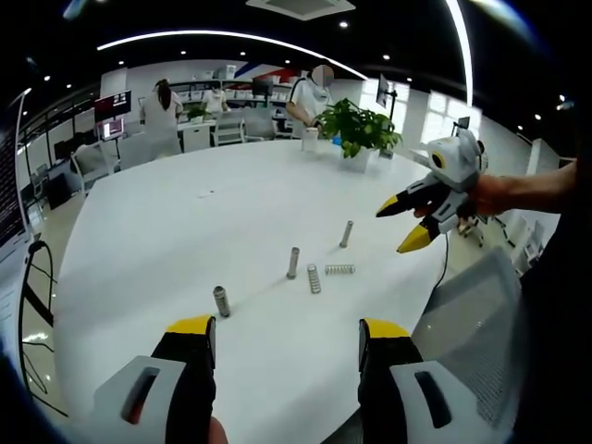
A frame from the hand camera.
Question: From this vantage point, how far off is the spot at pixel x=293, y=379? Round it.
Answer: Its depth is about 18 cm.

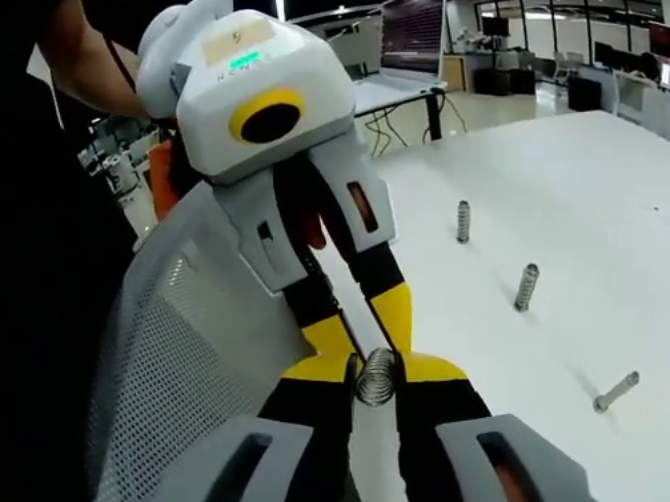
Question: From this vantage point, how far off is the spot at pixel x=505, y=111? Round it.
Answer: Its depth is about 295 cm.

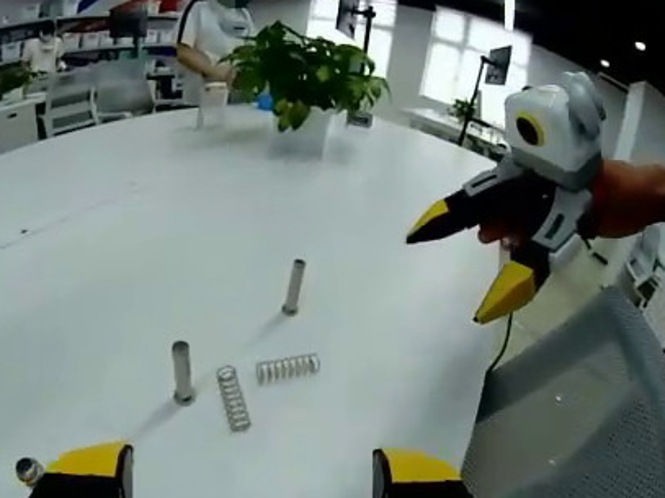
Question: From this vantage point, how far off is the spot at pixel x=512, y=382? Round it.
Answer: Its depth is about 31 cm.

